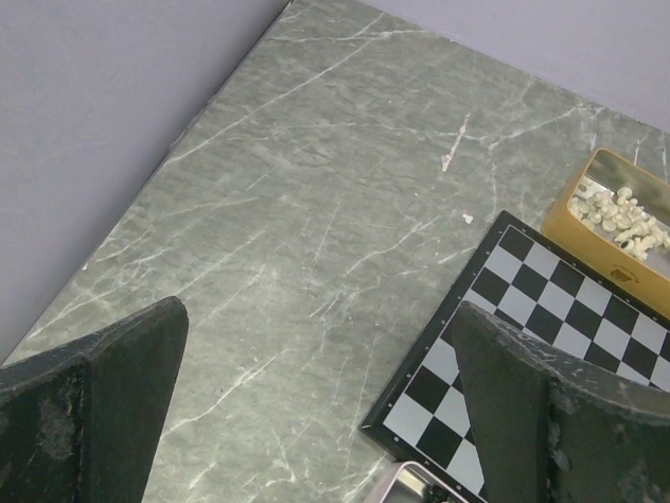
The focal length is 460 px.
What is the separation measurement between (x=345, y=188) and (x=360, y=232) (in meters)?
0.057

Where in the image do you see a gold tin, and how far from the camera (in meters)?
[652, 283], 0.468 meters

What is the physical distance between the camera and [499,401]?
0.349ft

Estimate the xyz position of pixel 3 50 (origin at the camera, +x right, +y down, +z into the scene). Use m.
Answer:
(-0.217, -0.132, 0.298)

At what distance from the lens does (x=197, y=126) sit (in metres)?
0.517

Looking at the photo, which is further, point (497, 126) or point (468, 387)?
point (497, 126)

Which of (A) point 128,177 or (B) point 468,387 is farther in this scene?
(A) point 128,177

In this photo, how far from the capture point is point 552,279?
0.474 metres

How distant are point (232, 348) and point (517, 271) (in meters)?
0.296

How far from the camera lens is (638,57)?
565mm

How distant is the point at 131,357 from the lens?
10.9 centimetres

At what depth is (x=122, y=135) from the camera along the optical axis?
44.3 centimetres

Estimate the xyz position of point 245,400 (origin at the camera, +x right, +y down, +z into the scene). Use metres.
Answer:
(-0.078, 0.130, 0.398)

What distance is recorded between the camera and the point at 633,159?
0.588 meters

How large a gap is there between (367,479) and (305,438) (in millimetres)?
61

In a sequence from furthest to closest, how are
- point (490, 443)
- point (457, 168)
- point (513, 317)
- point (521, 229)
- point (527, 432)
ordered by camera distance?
point (457, 168), point (521, 229), point (513, 317), point (490, 443), point (527, 432)

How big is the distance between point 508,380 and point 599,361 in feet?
1.349

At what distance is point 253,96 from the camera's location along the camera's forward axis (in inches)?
21.53
